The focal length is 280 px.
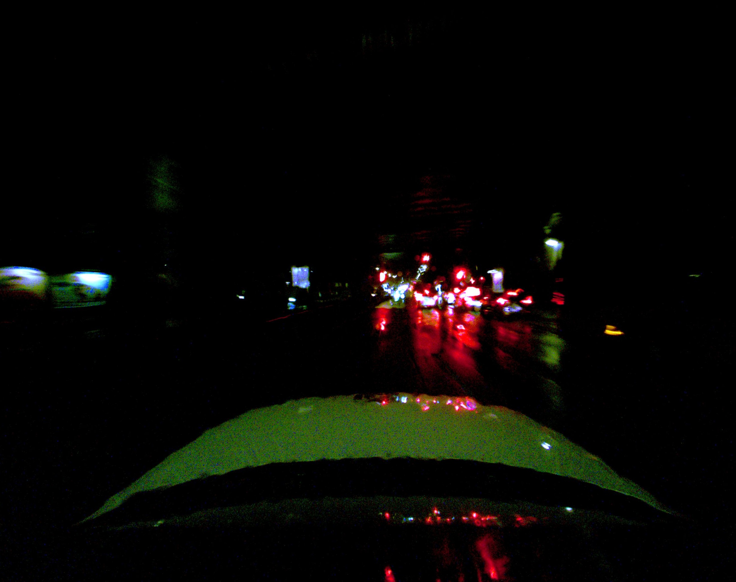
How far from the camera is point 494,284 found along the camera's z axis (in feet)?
106

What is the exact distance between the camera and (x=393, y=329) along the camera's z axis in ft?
36.4

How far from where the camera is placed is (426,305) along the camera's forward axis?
2306cm

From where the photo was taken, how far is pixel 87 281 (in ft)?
68.9

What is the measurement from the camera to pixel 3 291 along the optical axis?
1656 centimetres

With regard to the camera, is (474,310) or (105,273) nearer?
(474,310)

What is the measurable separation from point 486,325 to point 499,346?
429cm

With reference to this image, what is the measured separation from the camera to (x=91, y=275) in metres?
21.2

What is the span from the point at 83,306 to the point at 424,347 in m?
26.6

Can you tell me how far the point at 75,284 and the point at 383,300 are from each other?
1138 inches

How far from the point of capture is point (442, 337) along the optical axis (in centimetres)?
937

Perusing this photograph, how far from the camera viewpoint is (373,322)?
13632 mm

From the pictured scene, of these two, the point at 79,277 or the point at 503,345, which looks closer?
the point at 503,345

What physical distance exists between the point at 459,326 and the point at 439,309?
11634 millimetres

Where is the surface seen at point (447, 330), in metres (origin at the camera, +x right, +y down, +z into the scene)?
(2.83, 1.56, 10.50)

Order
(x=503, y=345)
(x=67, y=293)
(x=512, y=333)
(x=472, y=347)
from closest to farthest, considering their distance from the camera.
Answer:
1. (x=472, y=347)
2. (x=503, y=345)
3. (x=512, y=333)
4. (x=67, y=293)

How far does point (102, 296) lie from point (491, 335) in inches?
1123

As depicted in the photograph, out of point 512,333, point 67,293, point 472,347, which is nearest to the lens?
point 472,347

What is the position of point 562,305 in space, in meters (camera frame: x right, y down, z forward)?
(5.04, 0.43, 7.31)

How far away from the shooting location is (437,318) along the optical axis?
23.1 m

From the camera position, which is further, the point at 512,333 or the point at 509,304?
the point at 509,304

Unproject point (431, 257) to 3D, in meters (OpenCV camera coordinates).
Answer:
(6.59, -3.58, 31.16)

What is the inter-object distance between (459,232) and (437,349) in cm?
1224
